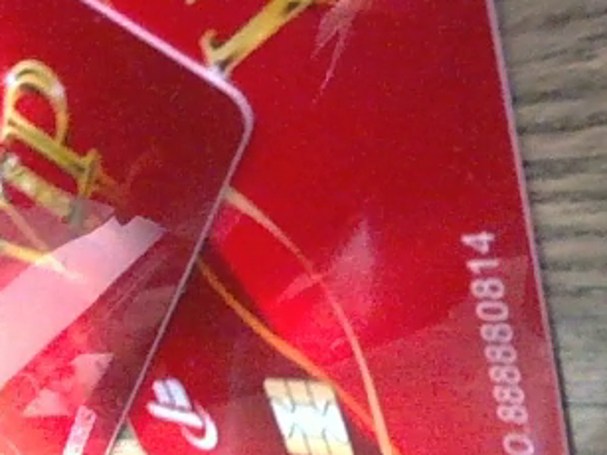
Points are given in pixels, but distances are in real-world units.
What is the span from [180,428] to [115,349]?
0.042 ft

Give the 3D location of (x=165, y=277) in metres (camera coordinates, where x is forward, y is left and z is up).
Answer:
(0.082, 0.015, -0.005)

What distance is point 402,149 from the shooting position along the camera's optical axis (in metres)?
0.063

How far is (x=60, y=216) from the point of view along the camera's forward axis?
3.29 inches

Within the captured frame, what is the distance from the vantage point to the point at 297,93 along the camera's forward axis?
0.213 feet

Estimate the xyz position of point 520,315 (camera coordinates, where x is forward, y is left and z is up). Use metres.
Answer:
(0.067, -0.018, -0.008)

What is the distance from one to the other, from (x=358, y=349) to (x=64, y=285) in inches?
1.43

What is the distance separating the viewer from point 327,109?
2.54 inches

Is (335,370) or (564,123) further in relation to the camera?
(335,370)

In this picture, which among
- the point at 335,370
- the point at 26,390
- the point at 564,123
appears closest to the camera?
the point at 564,123

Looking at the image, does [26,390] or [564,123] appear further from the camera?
[26,390]

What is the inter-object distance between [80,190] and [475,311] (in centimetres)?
4.2

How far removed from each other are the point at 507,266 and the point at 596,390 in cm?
1.4

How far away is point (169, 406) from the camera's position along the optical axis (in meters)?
0.093

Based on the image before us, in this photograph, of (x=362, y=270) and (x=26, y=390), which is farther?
(x=26, y=390)

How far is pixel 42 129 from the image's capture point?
78 millimetres

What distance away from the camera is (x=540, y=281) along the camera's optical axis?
0.213ft

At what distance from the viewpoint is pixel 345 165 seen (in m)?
0.066

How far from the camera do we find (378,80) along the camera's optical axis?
0.202 feet

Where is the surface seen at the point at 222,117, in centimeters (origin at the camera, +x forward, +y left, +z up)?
(6.9, 0.7, 1.0)

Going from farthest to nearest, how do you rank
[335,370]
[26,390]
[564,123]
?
[26,390], [335,370], [564,123]
